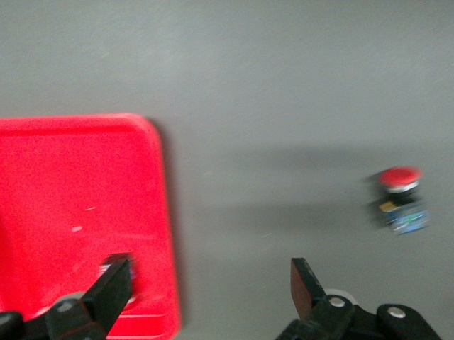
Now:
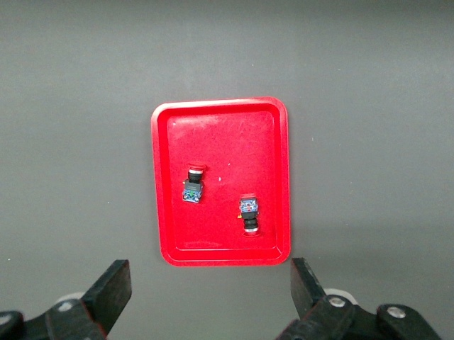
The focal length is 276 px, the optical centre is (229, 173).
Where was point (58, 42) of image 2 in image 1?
out of view
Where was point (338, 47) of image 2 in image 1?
[241, 26]
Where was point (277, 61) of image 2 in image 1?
[142, 52]
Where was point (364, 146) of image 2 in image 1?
[283, 184]
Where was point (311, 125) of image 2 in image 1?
[203, 153]
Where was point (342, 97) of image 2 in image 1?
[249, 109]
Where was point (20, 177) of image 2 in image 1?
out of view
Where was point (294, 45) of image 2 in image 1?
[169, 23]
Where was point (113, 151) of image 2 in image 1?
out of view
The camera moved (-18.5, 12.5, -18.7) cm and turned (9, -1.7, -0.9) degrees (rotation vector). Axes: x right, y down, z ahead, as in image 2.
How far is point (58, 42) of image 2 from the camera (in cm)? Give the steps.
Same point in image 1: out of view, so can't triangulate
Estimated depth ≈ 56.1 cm
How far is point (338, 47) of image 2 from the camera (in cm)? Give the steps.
Same point in image 1: (241, 26)
Lens distortion: small
Without the rotation = (241, 26) rotated by (-9, 1.7, 0.9) degrees = (250, 78)
Shift in x = 250 - 338 = -88 px
Pixels from centre = 250 - 229 = 21 px
Depth = (focal length × move right - pixels from centre × move ahead) / shift = (276 × (-18.5) - 21 × (-18.7)) / (-88) = (-5106 - (-392.7)) / (-88) = -4713.3 / (-88) = 53.6 cm
